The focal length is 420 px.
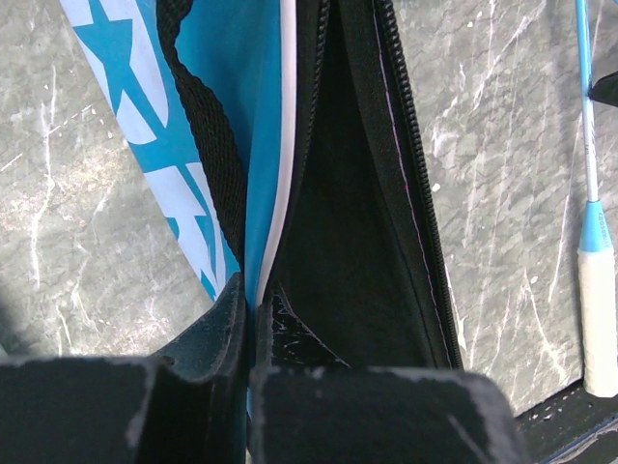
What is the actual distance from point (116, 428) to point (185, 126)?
0.24m

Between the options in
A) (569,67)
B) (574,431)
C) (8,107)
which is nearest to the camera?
(8,107)

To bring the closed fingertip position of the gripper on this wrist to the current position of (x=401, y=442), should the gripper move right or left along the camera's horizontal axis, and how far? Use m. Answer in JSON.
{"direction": "right", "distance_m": 0.024}

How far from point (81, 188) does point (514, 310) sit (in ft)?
1.22

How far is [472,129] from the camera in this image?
33.7 cm

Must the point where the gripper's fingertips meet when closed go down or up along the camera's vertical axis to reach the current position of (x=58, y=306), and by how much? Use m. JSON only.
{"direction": "down", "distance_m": 0.029}

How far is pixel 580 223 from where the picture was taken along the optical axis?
399 millimetres

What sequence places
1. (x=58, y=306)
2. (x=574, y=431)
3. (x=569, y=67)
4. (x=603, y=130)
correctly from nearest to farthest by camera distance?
(x=58, y=306) → (x=569, y=67) → (x=603, y=130) → (x=574, y=431)

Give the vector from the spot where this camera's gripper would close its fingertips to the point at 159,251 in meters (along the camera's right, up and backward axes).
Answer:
(-0.081, 0.005, -0.121)

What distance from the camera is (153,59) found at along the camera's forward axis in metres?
0.23

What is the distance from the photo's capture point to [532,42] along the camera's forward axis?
1.116 feet

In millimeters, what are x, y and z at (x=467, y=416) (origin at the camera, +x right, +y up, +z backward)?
(12, -14, -33)

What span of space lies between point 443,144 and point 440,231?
0.07 m

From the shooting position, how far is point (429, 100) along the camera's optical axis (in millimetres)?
318

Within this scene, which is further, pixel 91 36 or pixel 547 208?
pixel 547 208

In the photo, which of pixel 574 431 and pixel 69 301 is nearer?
pixel 69 301

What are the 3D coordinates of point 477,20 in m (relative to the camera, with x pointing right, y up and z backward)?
(0.125, 0.157, -0.319)

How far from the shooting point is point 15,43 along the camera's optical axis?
0.22 meters

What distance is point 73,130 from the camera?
9.33 inches

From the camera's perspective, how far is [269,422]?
3.1cm

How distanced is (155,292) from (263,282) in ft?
0.59

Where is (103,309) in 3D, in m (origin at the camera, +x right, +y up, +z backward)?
(-0.135, -0.051, -0.263)

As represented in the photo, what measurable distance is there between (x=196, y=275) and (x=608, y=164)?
378 millimetres

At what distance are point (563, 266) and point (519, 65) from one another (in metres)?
0.19

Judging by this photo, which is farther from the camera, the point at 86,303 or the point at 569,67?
the point at 569,67

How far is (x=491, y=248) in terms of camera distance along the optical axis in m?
0.37

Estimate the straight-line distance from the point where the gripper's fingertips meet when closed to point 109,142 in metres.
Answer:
0.16
